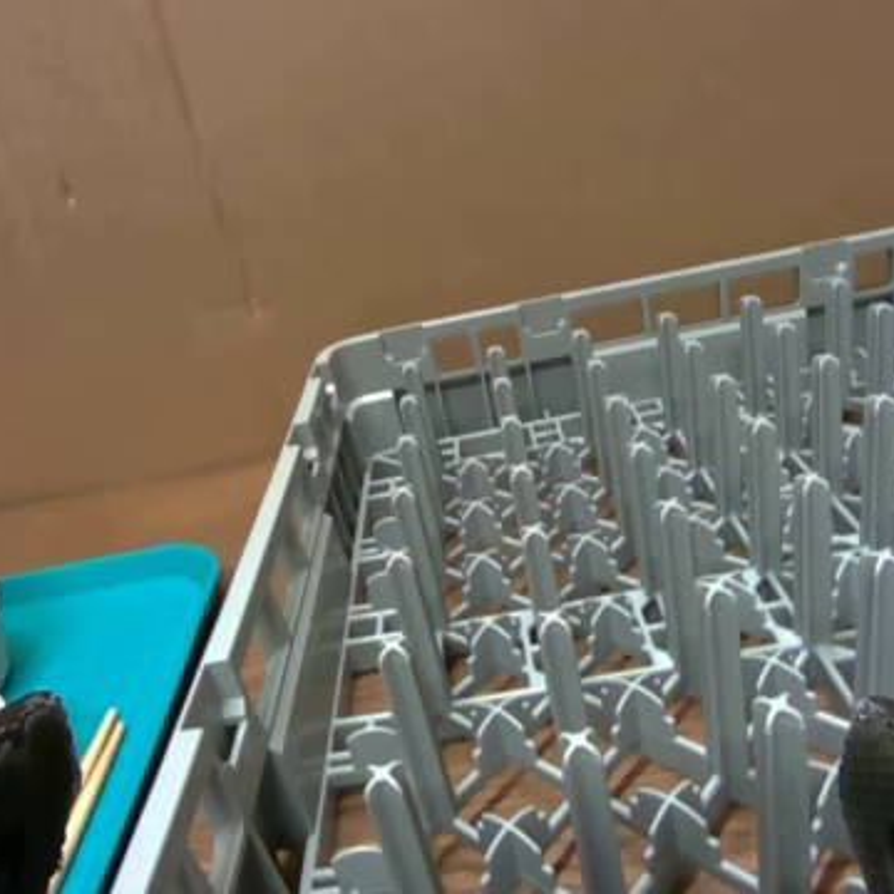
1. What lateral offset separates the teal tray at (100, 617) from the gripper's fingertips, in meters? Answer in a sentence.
The left-right offset of the teal tray at (100, 617) with respect to the end effector is 0.215 meters left.
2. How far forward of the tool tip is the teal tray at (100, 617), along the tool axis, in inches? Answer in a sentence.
Looking down the gripper's axis, the fingertips are behind the teal tray at (100, 617) by 12.6 inches.
